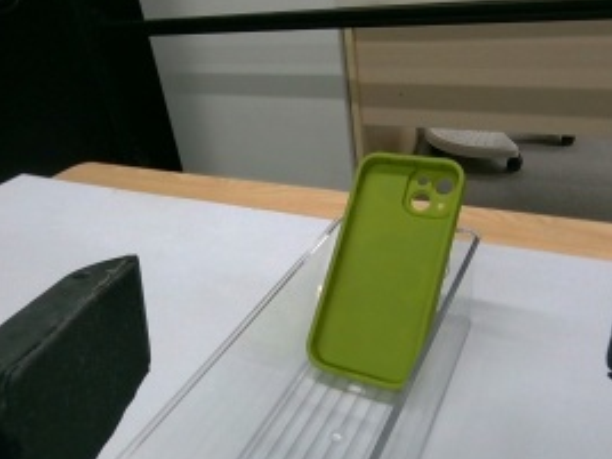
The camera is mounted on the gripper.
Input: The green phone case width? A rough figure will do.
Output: About 0.08 metres across.
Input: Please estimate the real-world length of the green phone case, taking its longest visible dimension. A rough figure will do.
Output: 0.15 metres end to end.
